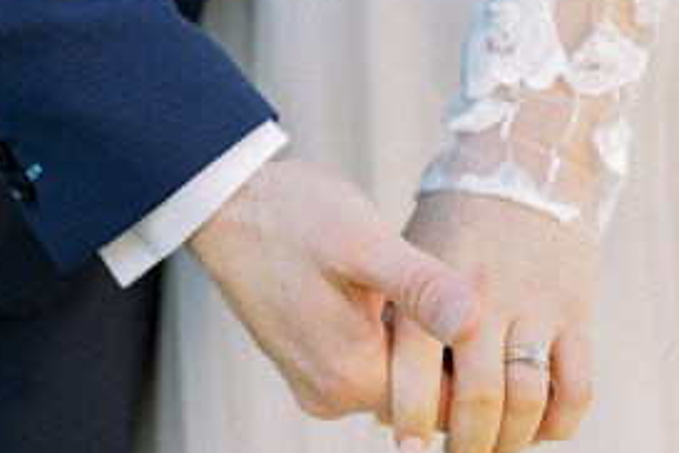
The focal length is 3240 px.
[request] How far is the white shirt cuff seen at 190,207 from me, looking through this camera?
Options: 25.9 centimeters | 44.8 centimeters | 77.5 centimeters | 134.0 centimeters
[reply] 134.0 centimeters
